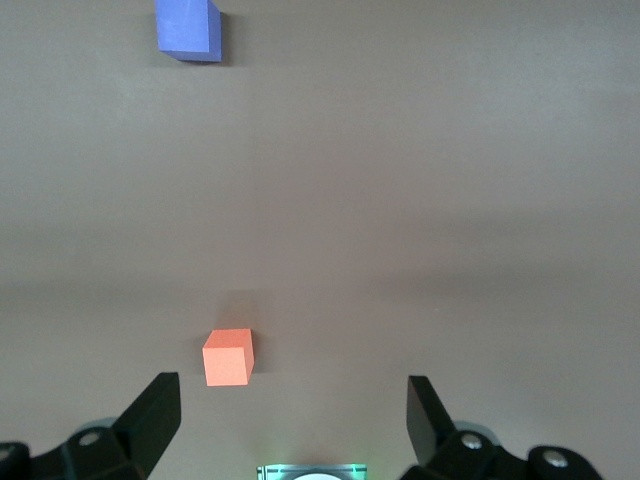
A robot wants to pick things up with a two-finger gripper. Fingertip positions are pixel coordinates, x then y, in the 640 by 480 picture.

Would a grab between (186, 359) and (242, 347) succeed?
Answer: No

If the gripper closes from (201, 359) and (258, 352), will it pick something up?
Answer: Yes

